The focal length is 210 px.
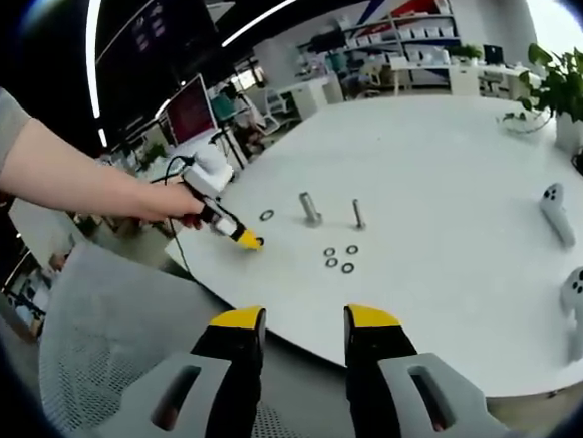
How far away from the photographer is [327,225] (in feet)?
1.274

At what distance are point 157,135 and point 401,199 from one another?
204.69 inches

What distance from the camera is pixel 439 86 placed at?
317.2 centimetres

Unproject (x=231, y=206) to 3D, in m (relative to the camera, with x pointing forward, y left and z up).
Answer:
(0.599, 0.174, 0.036)

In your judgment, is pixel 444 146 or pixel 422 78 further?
pixel 422 78

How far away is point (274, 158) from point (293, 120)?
10.556 feet

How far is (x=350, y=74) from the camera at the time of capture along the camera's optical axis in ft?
11.549

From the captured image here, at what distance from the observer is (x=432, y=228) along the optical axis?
0.932ft

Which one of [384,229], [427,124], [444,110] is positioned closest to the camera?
[384,229]

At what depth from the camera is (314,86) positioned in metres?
2.993

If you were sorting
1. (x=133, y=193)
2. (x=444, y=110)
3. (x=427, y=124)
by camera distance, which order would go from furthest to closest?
(x=444, y=110), (x=427, y=124), (x=133, y=193)

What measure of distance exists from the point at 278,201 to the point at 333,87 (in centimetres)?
364.9

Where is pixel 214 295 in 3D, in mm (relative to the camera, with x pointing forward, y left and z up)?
(376, 150, -150)

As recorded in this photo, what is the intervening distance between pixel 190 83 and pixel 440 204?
2.962 ft

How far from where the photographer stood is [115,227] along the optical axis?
3505 mm

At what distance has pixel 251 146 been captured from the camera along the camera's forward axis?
106.00 inches

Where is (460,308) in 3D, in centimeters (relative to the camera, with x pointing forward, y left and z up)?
(18.0, -20.3, -11.1)

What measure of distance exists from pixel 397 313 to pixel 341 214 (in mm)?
219

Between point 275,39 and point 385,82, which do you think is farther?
point 275,39

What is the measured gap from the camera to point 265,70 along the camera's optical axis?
4.601 metres

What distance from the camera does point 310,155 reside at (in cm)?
65.5

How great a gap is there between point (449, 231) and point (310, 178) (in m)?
0.361
